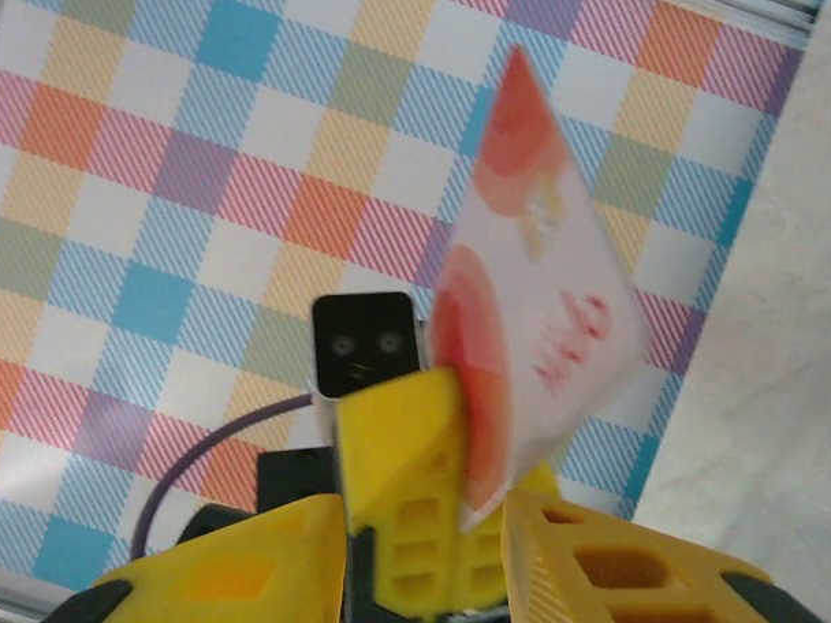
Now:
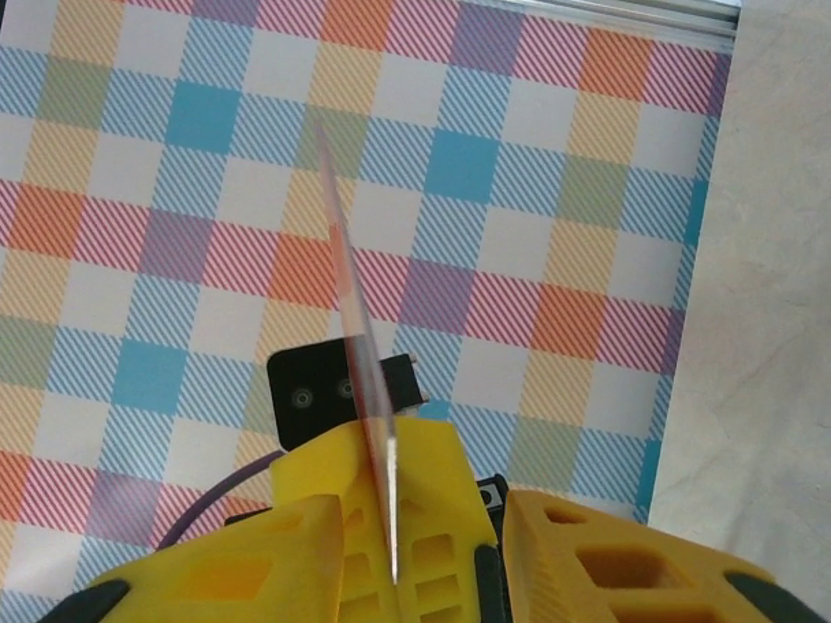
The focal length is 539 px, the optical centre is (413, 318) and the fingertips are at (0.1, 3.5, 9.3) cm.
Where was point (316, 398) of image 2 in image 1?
[357, 348]
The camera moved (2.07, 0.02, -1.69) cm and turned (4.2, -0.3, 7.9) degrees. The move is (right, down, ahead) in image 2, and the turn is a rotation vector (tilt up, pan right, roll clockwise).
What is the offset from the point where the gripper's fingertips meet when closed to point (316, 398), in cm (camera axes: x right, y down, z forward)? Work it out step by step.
In image 1: (357, 348)
Lens distortion: small
Without the rotation = (357, 348) rotated by (-4.2, 0.3, -7.9) degrees = (367, 395)
Shift in x = 367 - 316 = 51 px
Pixels from centre = 367 - 413 = -46 px
Depth = (focal length * move right - pixels from centre * move ahead) / shift = (539 * 2.07 - (-46) * (-1.69)) / 51 = (1115.73 - 77.74) / 51 = 1037.99 / 51 = 20.4 cm
Right of the camera = (x - centre x) * depth / focal length = (316 - 413) * 20.4 / 539 = -3.7 cm
Down from the camera = (y - centre y) * depth / focal length = (398 - 318) * 20.4 / 539 = 3.0 cm
Offset = (right, down, depth) - fingertips = (-3.7, 3.0, 20.4) - (0.1, 3.5, 9.3) = (-3.8, -0.5, 11.1) cm
Would the fingertips close on that exact spot? no
